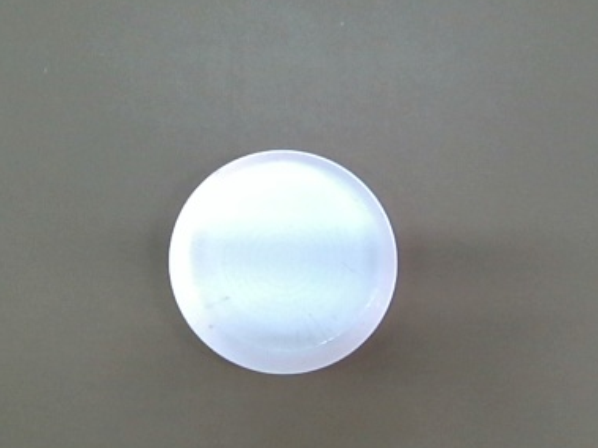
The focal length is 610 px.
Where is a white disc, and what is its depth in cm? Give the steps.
Location: (281, 254)
Opposite edges: (203, 182), (363, 342)
Size in pixels = √((363 − 203)² + (342 − 182)²) = 226 px
True size ≈ 18.5 cm
Distance from the camera = focal length × true size / size in pixels = 610 × 18.5 / 226 = 49.9 cm
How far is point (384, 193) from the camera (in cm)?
50.4
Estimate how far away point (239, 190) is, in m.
0.498
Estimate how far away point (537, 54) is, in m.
0.484
